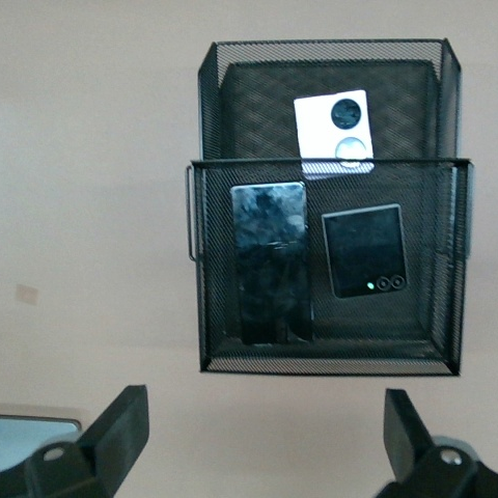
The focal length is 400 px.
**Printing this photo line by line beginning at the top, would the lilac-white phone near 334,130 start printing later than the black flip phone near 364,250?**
no

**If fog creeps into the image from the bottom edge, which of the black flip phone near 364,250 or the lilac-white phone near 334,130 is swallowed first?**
the black flip phone

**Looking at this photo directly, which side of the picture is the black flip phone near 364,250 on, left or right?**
right

